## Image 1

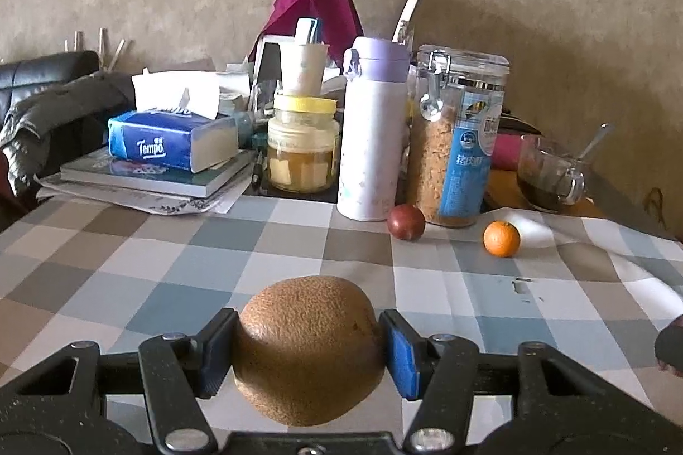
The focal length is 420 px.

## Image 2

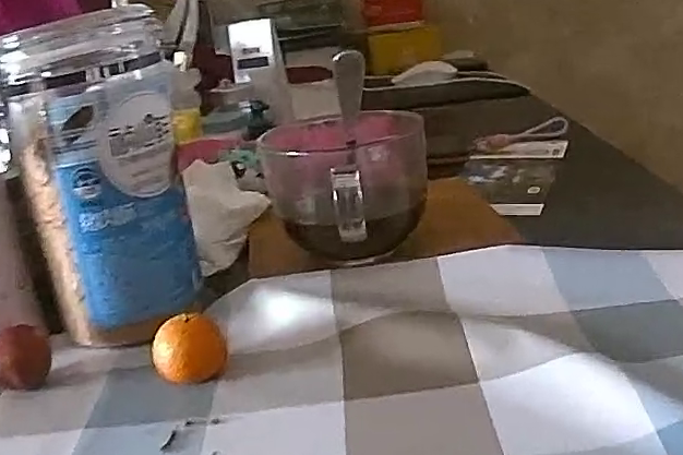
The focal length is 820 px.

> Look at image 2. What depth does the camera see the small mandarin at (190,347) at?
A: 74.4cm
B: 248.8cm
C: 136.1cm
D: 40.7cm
D
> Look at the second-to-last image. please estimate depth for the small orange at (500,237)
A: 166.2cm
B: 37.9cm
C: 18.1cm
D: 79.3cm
B
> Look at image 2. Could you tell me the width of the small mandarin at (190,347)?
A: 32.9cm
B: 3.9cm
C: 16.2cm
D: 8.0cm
B
